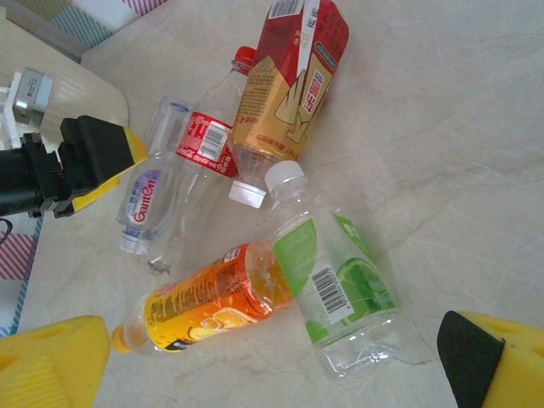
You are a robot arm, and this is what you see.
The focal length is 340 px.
1. If y counts upward from the bottom of the image, does max(y of the white cap at pixel (284, 170), y of the orange-drink bottle at pixel (239, 291)) equal the y of the white cap at pixel (284, 170)?
yes
2. Rejecting the object shown lower in the frame, which of the orange-drink bottle at pixel (239, 291) or the white cap at pixel (284, 170) would be chosen?
the white cap
